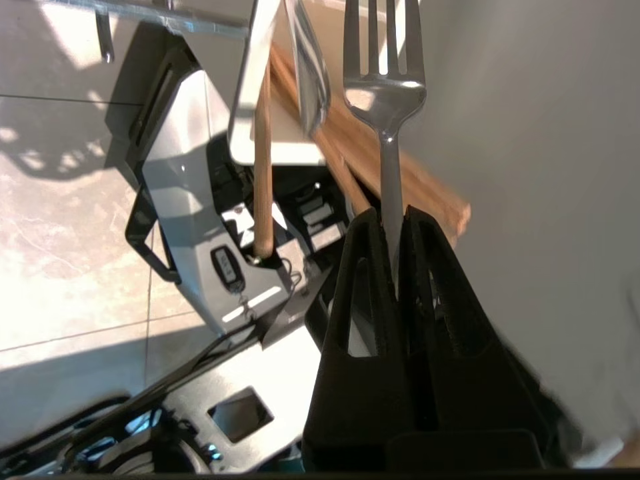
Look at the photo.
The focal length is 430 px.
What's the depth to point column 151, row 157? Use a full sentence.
Judging by eye, point column 151, row 157 is 0.609 m from the camera.
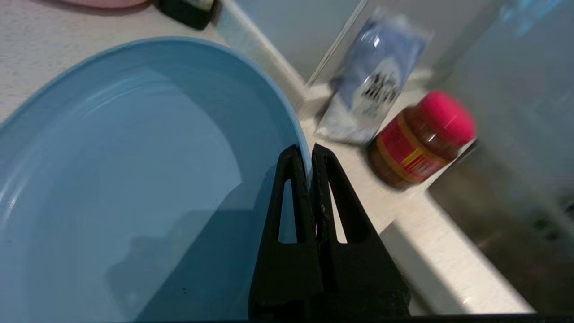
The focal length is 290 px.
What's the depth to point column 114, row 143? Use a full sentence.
Judging by eye, point column 114, row 143 is 0.201 m from the camera.
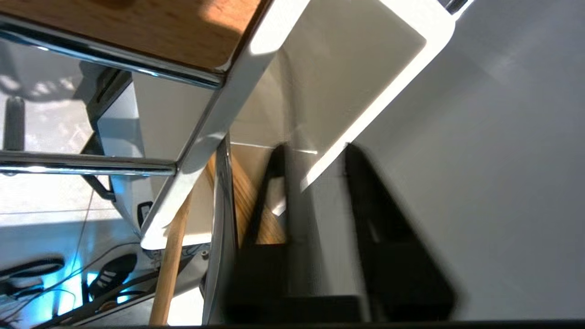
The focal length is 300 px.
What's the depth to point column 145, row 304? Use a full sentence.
Judging by eye, point column 145, row 304 is 0.383 m from the camera.
